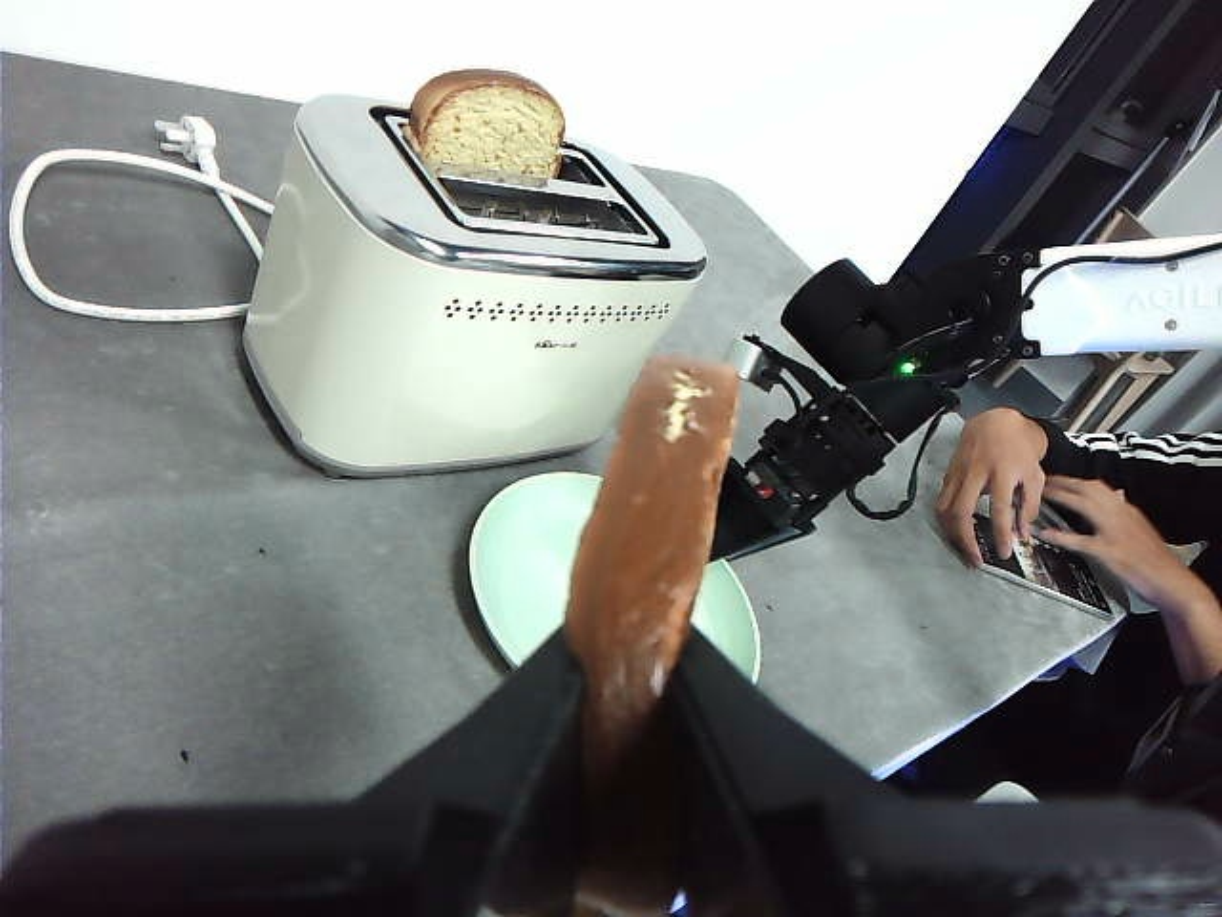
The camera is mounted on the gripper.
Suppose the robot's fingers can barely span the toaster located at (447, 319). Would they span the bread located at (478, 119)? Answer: Yes
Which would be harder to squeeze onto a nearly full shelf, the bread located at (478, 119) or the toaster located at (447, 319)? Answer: The toaster
